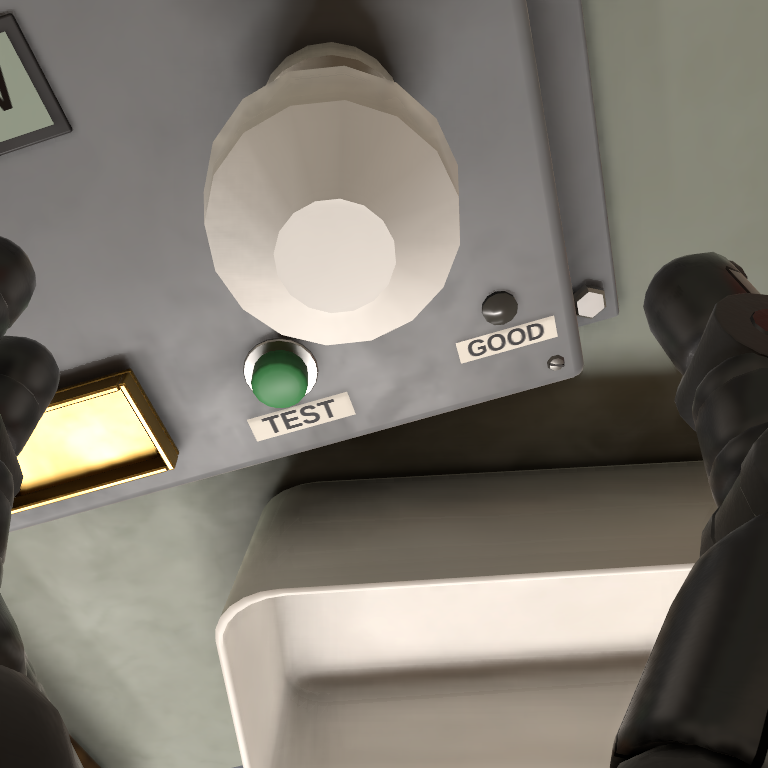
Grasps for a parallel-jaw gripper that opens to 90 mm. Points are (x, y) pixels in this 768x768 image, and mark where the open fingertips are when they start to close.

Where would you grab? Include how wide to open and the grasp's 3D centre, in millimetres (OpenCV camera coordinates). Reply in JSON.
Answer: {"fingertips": [[224, 366], [336, 378]], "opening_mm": 44, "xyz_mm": [-41, -5, 284]}

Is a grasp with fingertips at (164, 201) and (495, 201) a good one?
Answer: Yes

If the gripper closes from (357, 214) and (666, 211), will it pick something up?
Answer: No

